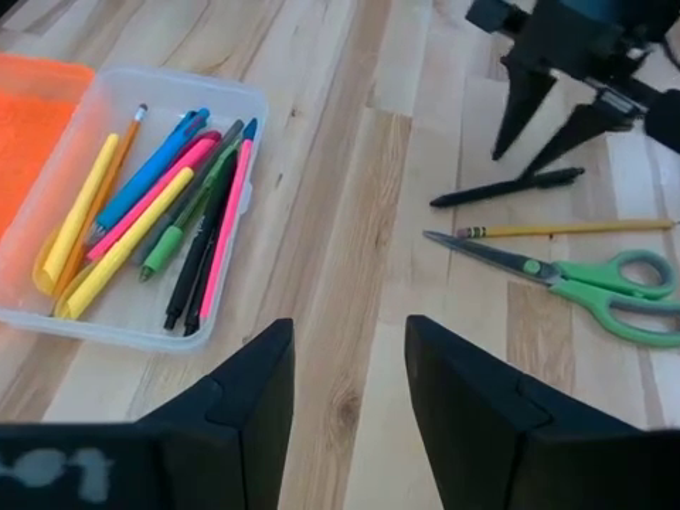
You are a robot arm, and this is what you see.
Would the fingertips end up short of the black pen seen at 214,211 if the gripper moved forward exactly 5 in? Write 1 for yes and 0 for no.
1
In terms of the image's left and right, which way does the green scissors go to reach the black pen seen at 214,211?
left
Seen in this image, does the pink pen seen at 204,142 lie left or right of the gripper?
left
